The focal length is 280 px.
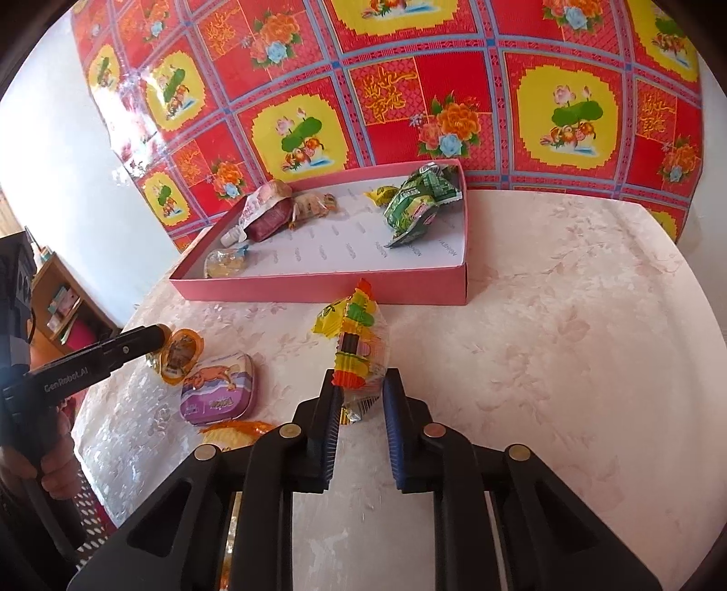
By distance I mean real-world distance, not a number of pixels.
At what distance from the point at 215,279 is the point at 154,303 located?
0.162 meters

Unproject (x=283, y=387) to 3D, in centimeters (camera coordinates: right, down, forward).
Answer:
(-4.9, 5.0, 15.8)

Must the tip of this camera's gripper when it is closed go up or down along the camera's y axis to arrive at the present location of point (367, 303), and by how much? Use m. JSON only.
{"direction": "up", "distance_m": 0.037}

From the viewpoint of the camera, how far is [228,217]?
0.315 m

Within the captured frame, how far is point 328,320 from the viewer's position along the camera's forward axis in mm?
171

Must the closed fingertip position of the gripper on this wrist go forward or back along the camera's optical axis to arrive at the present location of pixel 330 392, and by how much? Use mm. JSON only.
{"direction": "back", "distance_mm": 29}

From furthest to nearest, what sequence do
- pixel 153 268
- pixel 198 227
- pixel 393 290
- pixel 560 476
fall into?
pixel 153 268
pixel 198 227
pixel 393 290
pixel 560 476

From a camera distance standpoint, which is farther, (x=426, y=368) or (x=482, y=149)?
(x=482, y=149)

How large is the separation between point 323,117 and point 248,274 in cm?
18.1

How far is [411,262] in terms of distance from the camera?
0.201 metres

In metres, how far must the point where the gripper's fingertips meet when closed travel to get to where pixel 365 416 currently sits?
0.021

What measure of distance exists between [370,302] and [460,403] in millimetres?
66

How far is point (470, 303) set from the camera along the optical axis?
6.45 inches

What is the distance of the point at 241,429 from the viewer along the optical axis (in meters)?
0.126

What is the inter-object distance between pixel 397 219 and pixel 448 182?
0.217ft

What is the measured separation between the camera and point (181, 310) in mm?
251

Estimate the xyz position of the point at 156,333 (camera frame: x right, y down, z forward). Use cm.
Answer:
(-15.5, 2.2, 16.5)

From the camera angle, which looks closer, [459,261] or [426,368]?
[426,368]

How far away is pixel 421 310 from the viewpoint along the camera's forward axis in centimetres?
17.1

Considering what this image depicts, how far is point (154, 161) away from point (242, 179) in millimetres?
186

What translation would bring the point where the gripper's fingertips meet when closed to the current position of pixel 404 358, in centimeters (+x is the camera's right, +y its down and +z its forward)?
(2.1, -0.7, 2.3)

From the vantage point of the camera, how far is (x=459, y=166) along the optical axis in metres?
0.227

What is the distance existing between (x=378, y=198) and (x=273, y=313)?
0.146 metres

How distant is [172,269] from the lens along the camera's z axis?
328 mm

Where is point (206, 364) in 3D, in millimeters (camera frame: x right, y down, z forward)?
(-109, 41, 167)

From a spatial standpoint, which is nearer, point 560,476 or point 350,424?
point 560,476

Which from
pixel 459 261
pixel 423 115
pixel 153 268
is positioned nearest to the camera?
pixel 459 261
